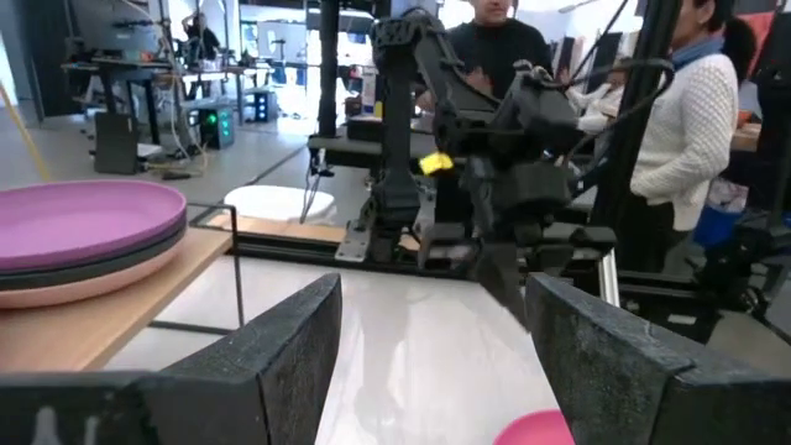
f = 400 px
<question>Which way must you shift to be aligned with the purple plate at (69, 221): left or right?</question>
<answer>left</answer>
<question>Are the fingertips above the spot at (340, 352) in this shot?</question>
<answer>yes</answer>
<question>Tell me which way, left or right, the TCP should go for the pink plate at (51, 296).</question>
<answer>left</answer>
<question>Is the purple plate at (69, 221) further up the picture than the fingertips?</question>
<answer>yes</answer>
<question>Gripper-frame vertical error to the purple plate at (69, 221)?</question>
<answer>down by 7.1 cm</answer>
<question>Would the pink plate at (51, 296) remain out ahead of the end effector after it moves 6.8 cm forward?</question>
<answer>yes</answer>
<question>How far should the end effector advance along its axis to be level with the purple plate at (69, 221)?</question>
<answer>around 26.2 cm</answer>
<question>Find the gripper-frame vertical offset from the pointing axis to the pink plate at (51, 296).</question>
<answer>down by 9.2 cm</answer>
